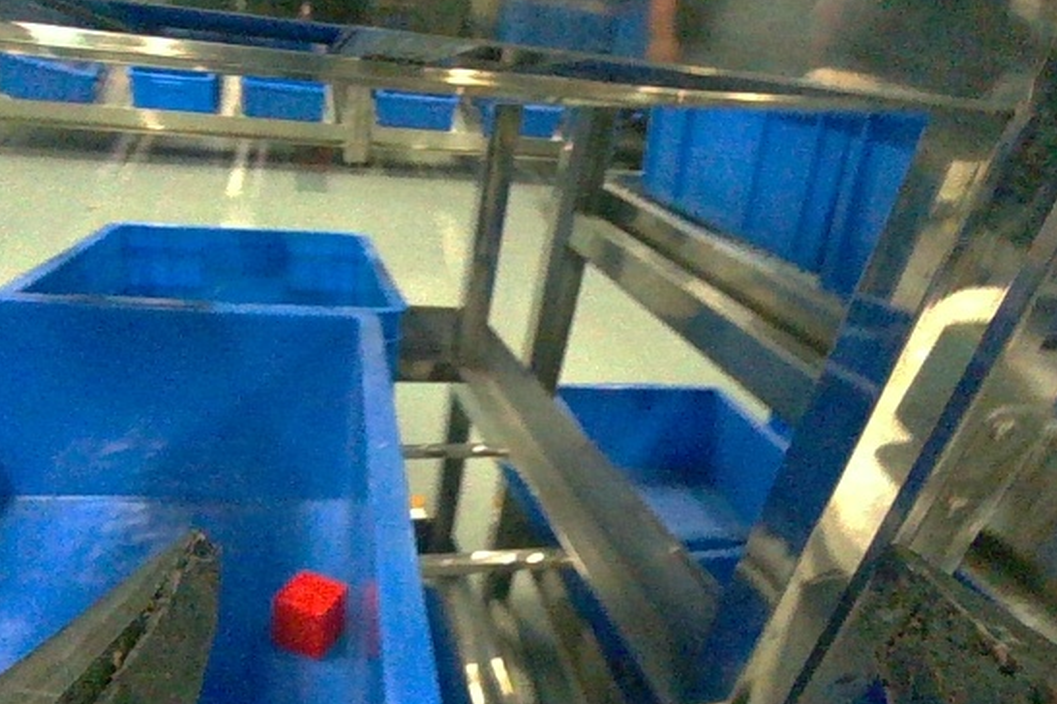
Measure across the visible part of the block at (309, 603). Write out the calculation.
Physical size ≈ 5.2 cm
Endpoints: (306, 656), (311, 571)
Size in pixels = √((311 - 306)² + (656 - 571)²) = 85 px
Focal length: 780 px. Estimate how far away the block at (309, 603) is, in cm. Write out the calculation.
Distance from the camera = focal length × physical size / size in pixels = 780 × 5.2 / 85 = 47.7 cm
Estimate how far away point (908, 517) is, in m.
0.365
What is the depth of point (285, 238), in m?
0.995
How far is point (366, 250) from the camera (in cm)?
94.0
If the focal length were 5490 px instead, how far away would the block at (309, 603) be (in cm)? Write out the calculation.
Distance from the camera = focal length × physical size / size in pixels = 5490 × 5.2 / 85 = 335.9 cm
